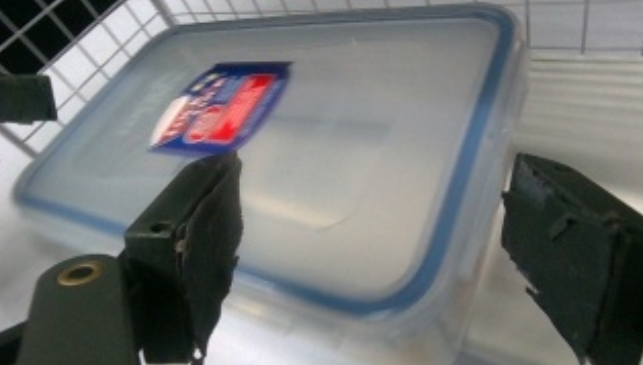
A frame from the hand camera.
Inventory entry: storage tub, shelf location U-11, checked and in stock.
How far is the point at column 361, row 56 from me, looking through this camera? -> 16.8 cm.
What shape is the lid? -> Rectangular with rounded corners
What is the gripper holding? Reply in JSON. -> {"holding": null}
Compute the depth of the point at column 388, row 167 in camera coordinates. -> 13.2 cm.
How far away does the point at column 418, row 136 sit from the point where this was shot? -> 13.5 cm.
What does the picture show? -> A clear plastic container with a blue-edged lid and a red and blue label sits by a white wire grid, with dark gripper fingers in the foreground.
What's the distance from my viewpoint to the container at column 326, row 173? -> 13.7 cm.
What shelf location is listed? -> The listed shelf location is U-11.
